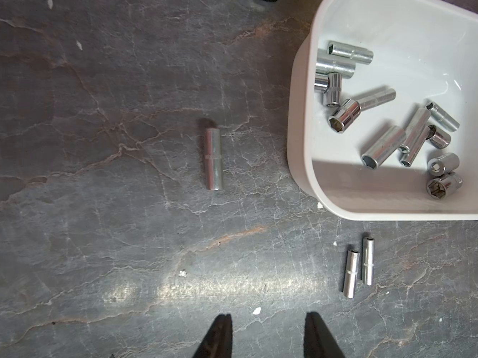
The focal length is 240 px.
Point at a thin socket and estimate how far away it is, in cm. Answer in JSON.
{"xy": [388, 143], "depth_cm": 24.4}
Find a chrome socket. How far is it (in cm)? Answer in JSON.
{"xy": [442, 164], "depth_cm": 27.1}
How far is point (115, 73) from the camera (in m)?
0.185
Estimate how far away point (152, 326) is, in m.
0.206
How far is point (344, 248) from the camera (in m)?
0.260
